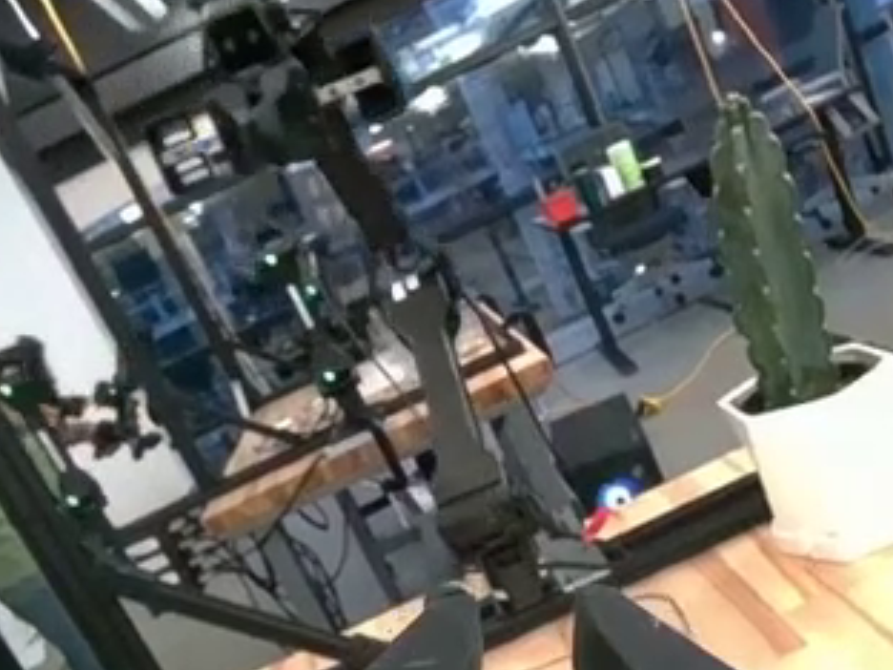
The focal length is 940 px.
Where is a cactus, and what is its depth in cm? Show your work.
Location: (768, 267)
Edges: (740, 100), (794, 401)
Apparent size = sqrt((794 - 740)**2 + (401 - 100)**2) = 306 px
Actual size ~ 23.4 cm
Distance from the camera = focal length * actual size / apparent size = 940 * 23.4 / 306 = 71.9 cm
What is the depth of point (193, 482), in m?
2.150
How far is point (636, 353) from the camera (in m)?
4.532
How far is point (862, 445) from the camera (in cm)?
72.1
